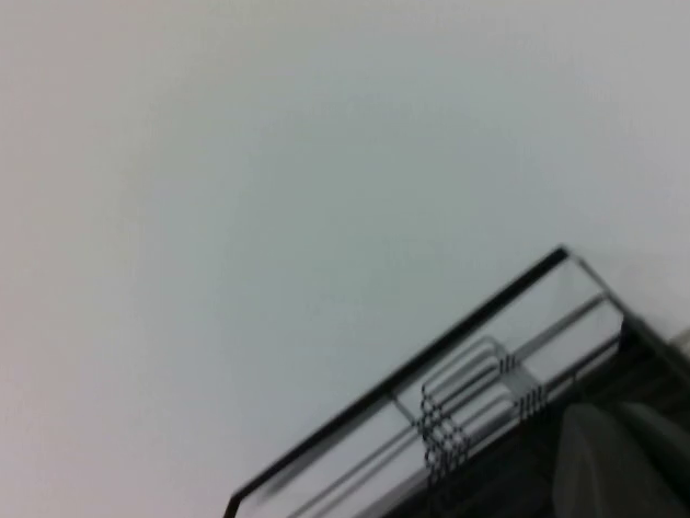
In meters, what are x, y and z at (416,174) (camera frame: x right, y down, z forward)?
(0.057, -0.068, 0.533)

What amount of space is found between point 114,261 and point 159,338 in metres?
0.082

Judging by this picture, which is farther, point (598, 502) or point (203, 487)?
point (203, 487)

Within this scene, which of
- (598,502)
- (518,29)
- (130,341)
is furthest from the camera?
(130,341)

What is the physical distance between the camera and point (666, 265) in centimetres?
53.3

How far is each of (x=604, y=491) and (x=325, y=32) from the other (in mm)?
467

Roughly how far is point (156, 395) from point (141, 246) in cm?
15.0

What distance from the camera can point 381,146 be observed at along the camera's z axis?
1.736 ft

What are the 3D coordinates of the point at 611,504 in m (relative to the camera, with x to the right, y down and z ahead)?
(0.034, 0.031, 0.084)

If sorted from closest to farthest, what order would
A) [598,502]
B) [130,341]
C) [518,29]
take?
[598,502], [518,29], [130,341]

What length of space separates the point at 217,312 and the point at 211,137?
0.156m

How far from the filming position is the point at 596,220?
528 mm

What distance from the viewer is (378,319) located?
58.1cm

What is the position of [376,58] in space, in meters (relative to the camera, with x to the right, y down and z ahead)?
(0.024, -0.152, 0.510)

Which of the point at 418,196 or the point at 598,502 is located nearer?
the point at 598,502

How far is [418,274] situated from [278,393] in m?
0.175

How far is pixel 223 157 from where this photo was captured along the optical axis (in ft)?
1.786

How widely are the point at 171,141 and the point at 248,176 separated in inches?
2.64

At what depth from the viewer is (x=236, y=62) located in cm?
51.9

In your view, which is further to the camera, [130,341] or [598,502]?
[130,341]

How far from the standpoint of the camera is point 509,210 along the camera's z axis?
1.752 feet

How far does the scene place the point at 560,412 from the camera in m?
0.502

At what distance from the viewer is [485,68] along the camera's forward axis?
1.647ft
